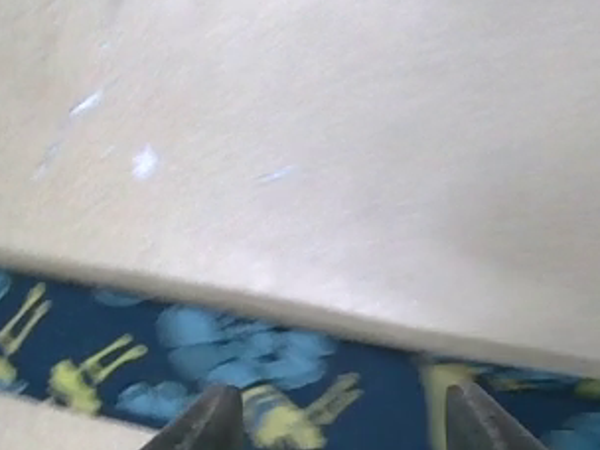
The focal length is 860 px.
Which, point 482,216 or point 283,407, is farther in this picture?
point 283,407

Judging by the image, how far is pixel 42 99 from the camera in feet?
0.763

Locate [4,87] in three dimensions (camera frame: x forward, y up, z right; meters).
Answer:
(0.237, 0.036, -0.078)

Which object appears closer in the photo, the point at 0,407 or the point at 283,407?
the point at 283,407

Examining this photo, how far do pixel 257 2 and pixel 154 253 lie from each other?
69 mm

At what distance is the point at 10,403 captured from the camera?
25.9 cm

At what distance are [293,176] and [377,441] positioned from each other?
6.8cm

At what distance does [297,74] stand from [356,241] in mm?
41

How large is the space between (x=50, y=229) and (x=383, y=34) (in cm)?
10.8

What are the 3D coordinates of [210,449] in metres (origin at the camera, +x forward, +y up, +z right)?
(0.126, -0.033, -0.013)

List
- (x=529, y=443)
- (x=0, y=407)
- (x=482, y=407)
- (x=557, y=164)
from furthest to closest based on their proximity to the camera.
1. (x=0, y=407)
2. (x=557, y=164)
3. (x=482, y=407)
4. (x=529, y=443)

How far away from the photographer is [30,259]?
24.5 cm

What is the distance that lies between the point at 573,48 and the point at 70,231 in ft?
0.453

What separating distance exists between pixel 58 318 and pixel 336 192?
0.091 m

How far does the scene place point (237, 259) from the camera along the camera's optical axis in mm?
218

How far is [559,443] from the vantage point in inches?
7.30

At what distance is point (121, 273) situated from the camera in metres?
0.233

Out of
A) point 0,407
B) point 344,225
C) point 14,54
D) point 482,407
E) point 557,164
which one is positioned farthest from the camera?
point 0,407

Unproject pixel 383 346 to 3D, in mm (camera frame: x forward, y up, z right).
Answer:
(206, -30, 21)

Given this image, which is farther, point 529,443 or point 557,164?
point 557,164

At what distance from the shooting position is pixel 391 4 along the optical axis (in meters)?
0.191

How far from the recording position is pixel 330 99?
0.201 metres

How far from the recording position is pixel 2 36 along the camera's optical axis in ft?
0.768
